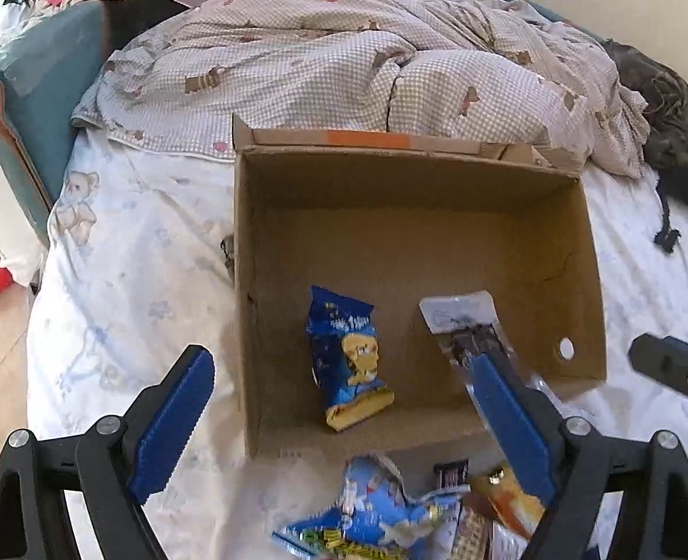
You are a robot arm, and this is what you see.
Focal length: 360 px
Can you measure the checked quilt located at [369, 57] to the open cardboard box located at [282, 243]?
A: 0.241 meters B: 0.348 meters C: 0.167 meters D: 0.503 meters
=> B
Which is farther from the spot the photo was taken from, the open cardboard box located at [282, 243] or the blue-and-white packet located at [387, 515]?
A: the open cardboard box B: the blue-and-white packet
=> A
I want to know how far the blue packet located at [349, 359] is from the camera.
A: 0.487 meters B: 0.057 meters C: 0.239 meters D: 0.117 meters
=> C
Between the spot at pixel [248, 498] and the checked quilt located at [369, 57], which is nearer the lens?
A: the spot at pixel [248, 498] B: the checked quilt located at [369, 57]
=> A
What's the z-distance of the spot at pixel [563, 296] from the camera?
A: 0.155 meters B: 0.286 meters C: 0.526 meters D: 0.084 meters
=> B
The spot at pixel [269, 495] further away than the spot at pixel [47, 135]?
A: Yes B: No
=> B
So how far is the blue packet located at [349, 359] from the blue-and-white packet located at [387, 515]?
A: 0.109 meters B: 0.196 meters
=> A
Which one is less deep in the scene, the spot at pixel [453, 213] or the spot at pixel [105, 131]?
A: the spot at pixel [105, 131] B: the spot at pixel [453, 213]
=> B
